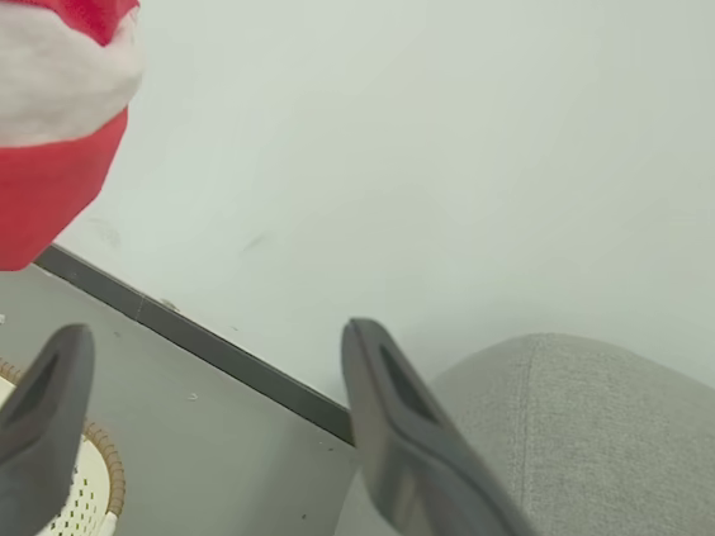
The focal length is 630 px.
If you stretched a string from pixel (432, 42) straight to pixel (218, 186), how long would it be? 0.235 meters
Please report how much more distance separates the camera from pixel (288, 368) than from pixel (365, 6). 0.200 meters
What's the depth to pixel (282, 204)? 0.625 meters
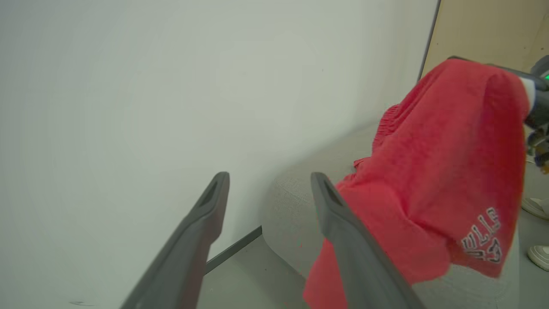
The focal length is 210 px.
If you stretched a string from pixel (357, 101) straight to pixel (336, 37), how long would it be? 0.367 meters
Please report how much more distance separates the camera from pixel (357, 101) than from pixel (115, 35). 0.660 meters
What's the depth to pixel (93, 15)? 0.293 meters
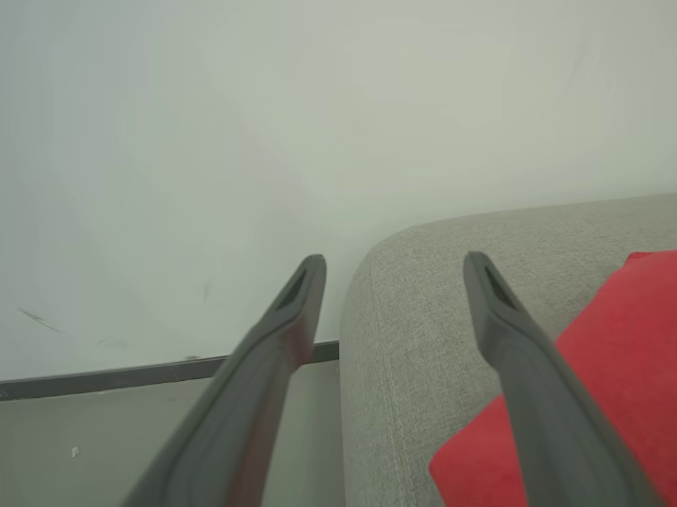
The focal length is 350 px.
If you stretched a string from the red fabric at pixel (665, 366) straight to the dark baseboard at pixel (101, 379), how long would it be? 0.771 meters
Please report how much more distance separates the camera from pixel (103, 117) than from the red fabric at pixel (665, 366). 0.290 meters
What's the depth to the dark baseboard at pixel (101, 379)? 0.645 meters
